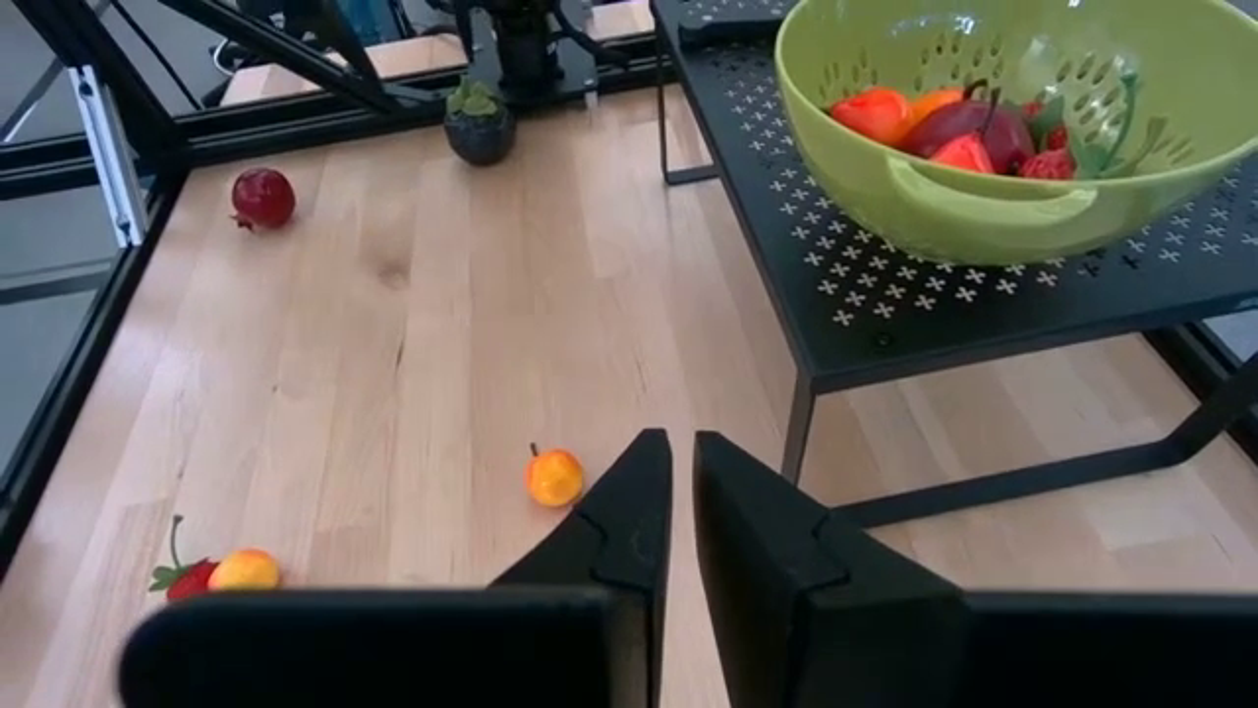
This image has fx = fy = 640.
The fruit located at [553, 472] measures 3 cm across.
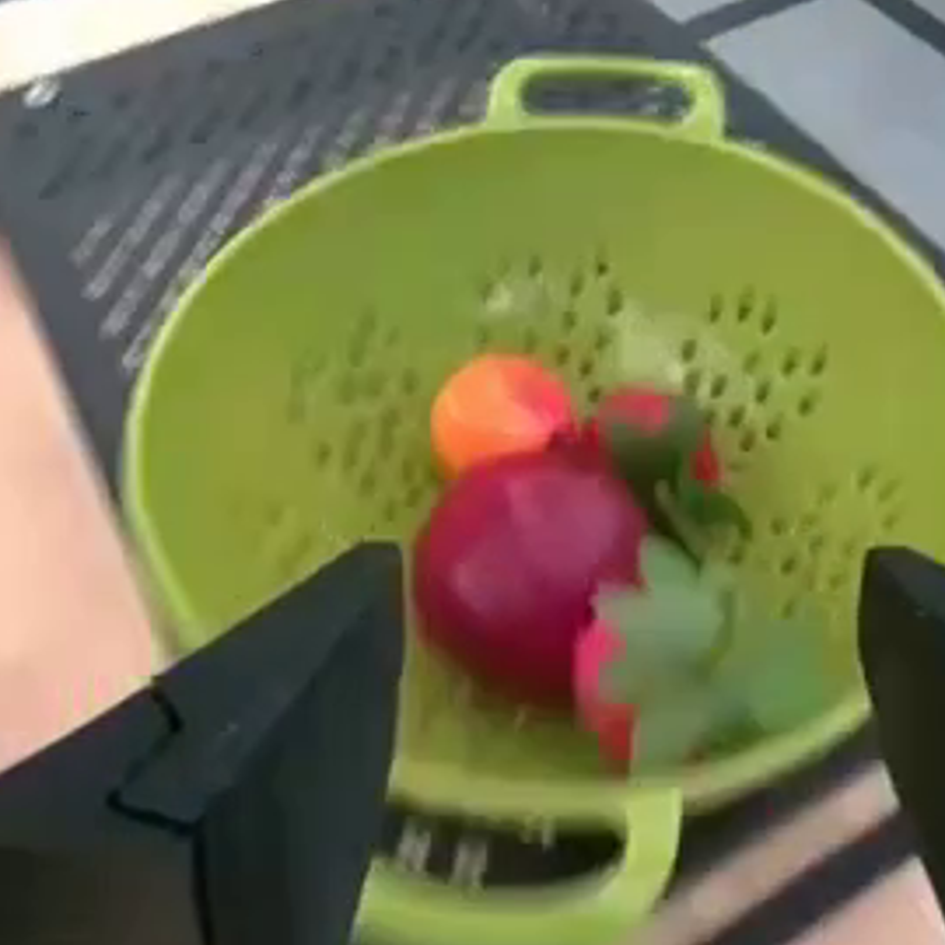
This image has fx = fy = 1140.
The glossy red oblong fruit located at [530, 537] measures 4 cm across.
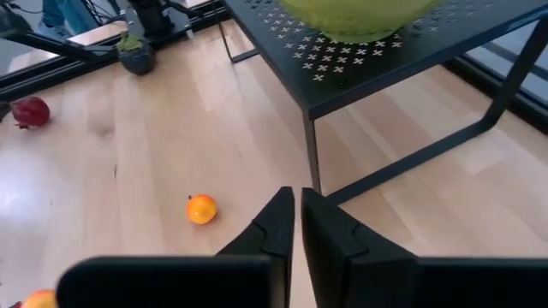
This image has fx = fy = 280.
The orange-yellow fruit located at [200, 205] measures 3 cm across.
